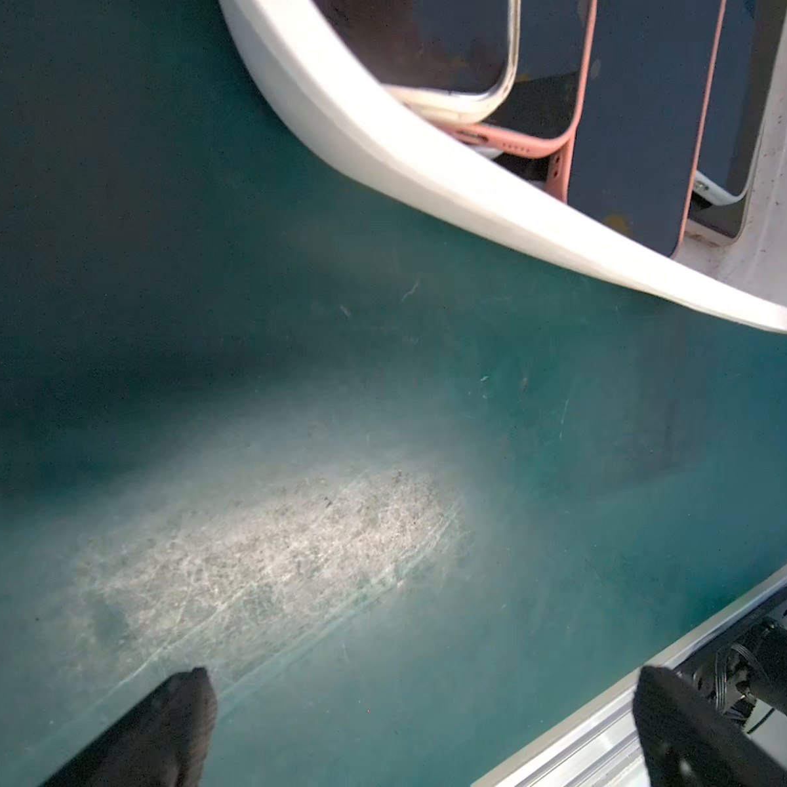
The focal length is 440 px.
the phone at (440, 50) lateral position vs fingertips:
0.004 meters to the right
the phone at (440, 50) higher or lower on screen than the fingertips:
higher
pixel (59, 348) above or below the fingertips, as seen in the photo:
above
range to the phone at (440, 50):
0.120 meters
